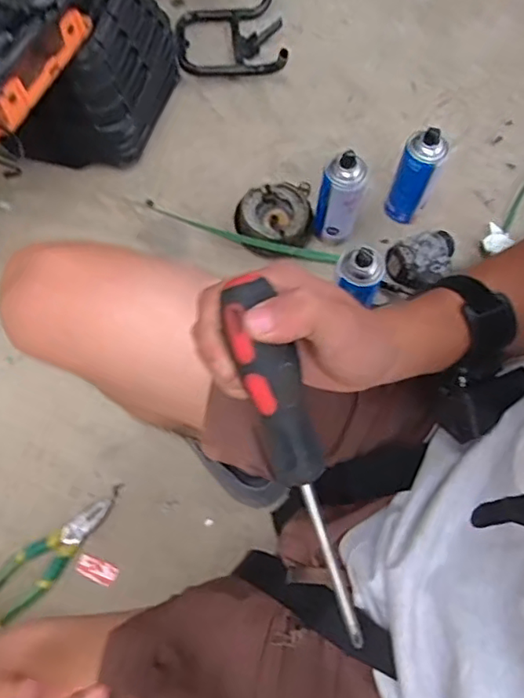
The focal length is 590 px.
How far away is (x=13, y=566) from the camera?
2.503 ft

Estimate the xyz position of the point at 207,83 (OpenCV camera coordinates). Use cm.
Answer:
(-10.2, -49.8, 111.4)

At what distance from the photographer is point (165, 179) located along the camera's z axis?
102.8 centimetres

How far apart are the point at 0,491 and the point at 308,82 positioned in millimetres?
909

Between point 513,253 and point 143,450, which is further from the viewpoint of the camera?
point 143,450

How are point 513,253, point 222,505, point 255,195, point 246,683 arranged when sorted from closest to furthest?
point 513,253
point 246,683
point 222,505
point 255,195

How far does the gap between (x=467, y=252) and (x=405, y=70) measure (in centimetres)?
41.6

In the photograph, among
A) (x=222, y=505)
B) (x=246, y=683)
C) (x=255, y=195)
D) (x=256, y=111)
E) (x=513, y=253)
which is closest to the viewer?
(x=513, y=253)

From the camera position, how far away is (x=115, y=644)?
0.472m

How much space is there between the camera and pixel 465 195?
1.041m

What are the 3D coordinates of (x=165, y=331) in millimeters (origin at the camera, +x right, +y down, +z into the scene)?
(-71, -13, 435)

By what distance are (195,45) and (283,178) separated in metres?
0.330

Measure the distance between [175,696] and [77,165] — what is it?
87.5 cm

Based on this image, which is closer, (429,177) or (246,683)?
(246,683)

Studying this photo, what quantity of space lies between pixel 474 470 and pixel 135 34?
0.857 meters

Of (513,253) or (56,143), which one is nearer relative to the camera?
(513,253)

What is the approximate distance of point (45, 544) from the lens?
778 mm

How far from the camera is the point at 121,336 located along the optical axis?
44.2cm

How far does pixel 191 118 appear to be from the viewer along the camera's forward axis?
109.1 cm

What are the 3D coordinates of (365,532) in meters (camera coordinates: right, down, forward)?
(0.075, 0.134, 0.428)

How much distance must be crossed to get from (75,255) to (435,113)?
91.6cm

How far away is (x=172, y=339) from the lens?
0.436m

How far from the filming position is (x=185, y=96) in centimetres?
110.8
